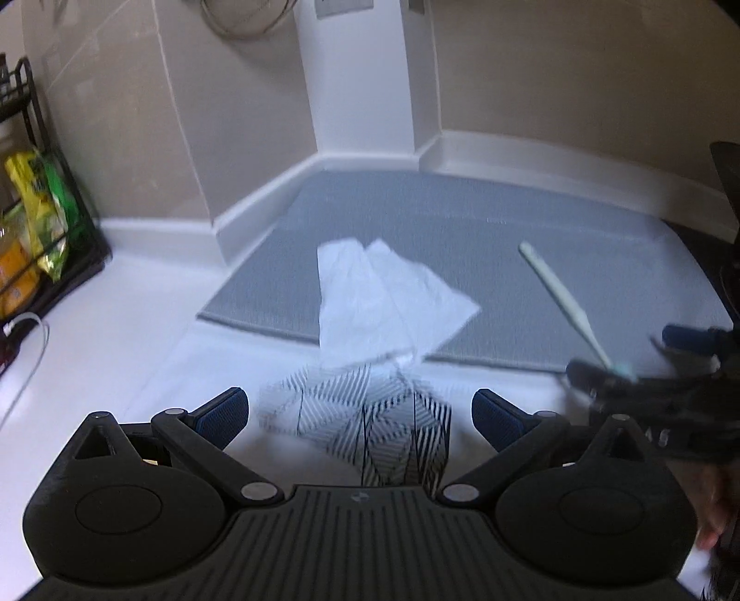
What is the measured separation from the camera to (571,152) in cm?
42.8

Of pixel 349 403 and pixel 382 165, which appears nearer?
pixel 349 403

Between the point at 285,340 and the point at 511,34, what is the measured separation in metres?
0.53

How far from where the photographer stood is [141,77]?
0.23 metres

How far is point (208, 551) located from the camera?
4.1cm

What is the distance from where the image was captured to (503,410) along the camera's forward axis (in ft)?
0.37

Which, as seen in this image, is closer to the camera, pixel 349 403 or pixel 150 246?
pixel 349 403

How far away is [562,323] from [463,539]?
23.5 cm

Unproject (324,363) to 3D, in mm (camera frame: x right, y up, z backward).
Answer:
(-27, -37, -233)

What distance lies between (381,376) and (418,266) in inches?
4.97

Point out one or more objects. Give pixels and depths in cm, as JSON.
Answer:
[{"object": "grey mat", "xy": [462, 240], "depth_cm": 33.5}, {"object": "crumpled white tissue", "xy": [384, 300], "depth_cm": 26.8}]

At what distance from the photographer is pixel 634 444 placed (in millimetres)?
68

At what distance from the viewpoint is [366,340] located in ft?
0.79

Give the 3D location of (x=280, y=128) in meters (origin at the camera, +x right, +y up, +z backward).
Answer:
(-0.105, 0.229, -0.385)

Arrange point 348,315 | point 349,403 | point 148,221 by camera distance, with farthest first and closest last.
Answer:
point 148,221
point 348,315
point 349,403

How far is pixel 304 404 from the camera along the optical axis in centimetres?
20.6

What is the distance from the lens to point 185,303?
1.059 feet

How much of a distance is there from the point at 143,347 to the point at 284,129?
309 millimetres
